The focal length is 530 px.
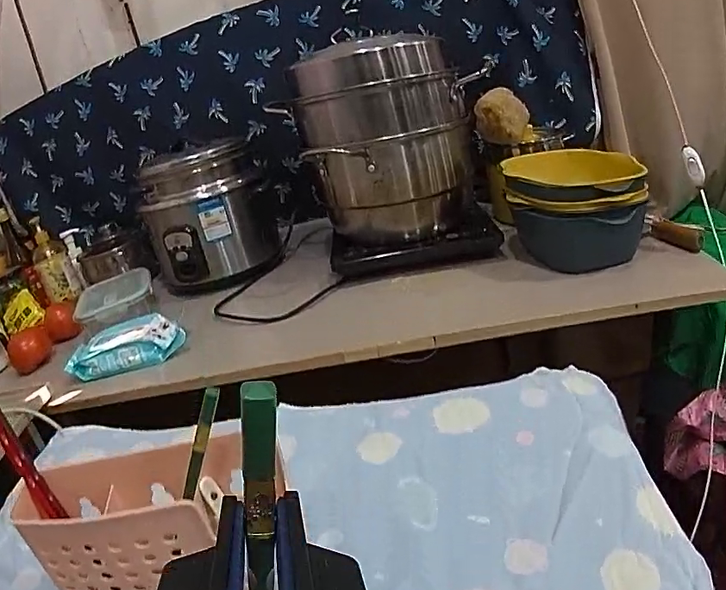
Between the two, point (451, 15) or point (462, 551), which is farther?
point (451, 15)

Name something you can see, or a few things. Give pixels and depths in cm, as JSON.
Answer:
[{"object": "rice cooker", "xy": [212, 216], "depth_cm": 91.3}, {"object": "green chopstick", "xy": [259, 448], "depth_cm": 10.0}, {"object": "basket", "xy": [122, 543], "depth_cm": 27.7}, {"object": "steamer pot", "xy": [380, 147], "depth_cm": 78.1}, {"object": "blue spotted cloth", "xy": [518, 492], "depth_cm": 42.9}, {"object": "red chopstick", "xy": [9, 440], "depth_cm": 30.5}]

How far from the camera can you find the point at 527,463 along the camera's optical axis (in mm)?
460

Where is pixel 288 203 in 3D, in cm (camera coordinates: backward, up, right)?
(-124.1, 21.8, -16.9)

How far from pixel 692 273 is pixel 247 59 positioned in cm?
93.7

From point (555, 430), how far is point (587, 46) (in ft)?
2.826

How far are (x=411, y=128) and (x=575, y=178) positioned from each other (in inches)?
11.91

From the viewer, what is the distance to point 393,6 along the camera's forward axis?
3.373ft

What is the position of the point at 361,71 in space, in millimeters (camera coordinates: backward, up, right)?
(-746, 332, 10)

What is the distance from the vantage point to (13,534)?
0.442m

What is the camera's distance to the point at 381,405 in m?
0.585

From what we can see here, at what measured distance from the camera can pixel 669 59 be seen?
35.05 inches

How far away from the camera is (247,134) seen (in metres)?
1.144

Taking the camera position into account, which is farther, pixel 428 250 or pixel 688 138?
pixel 688 138

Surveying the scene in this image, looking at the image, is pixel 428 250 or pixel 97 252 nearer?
pixel 428 250

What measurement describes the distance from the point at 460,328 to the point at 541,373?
119mm

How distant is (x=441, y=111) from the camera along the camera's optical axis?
2.599ft

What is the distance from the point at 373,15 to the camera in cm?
103.5
